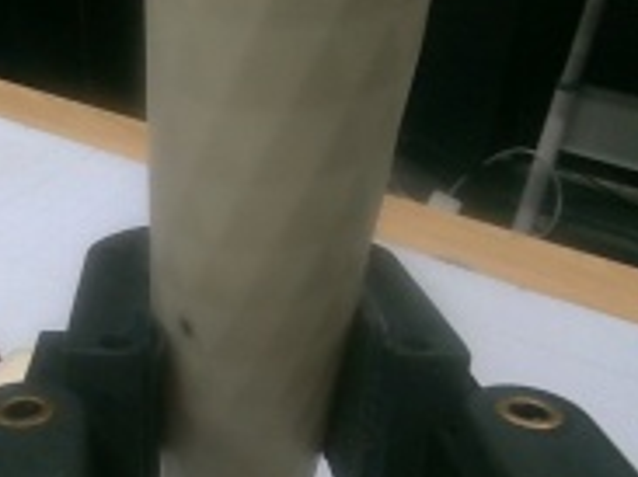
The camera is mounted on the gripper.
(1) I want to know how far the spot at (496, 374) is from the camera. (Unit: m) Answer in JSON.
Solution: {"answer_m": 0.399}
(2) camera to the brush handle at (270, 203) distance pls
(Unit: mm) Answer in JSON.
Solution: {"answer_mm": 68}
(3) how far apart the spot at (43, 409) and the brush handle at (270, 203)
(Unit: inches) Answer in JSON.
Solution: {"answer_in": 1.1}
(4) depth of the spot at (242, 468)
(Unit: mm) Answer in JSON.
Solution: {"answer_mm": 88}
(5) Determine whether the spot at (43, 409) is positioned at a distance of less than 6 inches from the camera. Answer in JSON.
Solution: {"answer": true}
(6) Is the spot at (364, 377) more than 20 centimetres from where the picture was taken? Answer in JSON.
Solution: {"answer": false}
